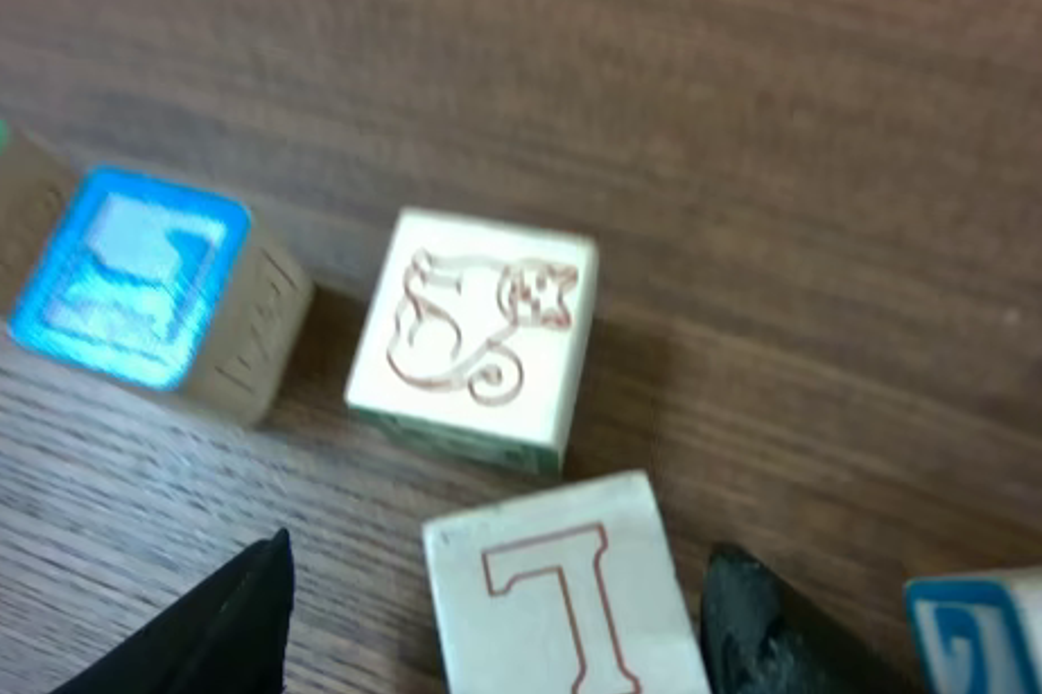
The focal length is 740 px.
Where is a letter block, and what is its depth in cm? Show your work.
Position in the image: (566, 636)
Edge pixels: (444, 646), (679, 591)
Apparent size = √((679 − 444)² + (646 − 591)²) = 241 px
Actual size ≈ 2.9 cm
Distance from the camera = focal length × actual size ÷ apparent size = 740 × 2.9 ÷ 241 = 8.9 cm
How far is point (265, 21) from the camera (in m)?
0.162
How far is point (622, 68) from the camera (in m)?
0.151
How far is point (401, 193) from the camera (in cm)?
14.5
